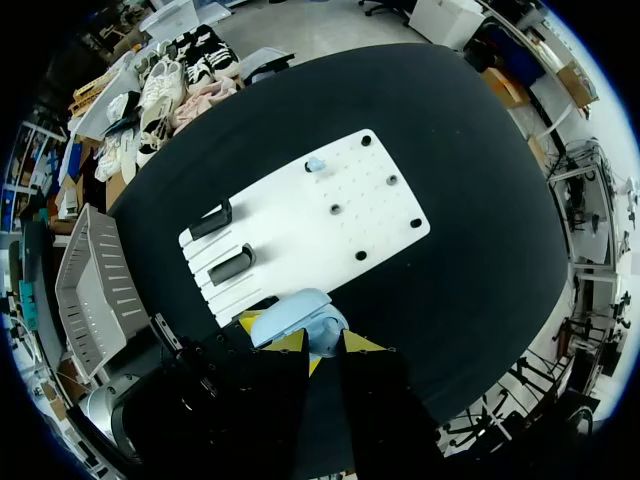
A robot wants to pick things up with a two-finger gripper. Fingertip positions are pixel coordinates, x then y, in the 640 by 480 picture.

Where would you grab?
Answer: [[229, 249], [246, 280]]

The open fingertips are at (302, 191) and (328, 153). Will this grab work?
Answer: Yes

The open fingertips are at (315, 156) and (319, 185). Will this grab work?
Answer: Yes

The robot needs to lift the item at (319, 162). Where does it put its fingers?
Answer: [[304, 193], [326, 151]]

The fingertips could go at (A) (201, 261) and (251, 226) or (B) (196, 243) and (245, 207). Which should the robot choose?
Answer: B

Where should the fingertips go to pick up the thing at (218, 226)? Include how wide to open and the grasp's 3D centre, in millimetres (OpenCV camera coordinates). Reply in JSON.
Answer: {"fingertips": [[211, 207], [224, 237]], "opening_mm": 43, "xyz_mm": [-131, -35, 233]}

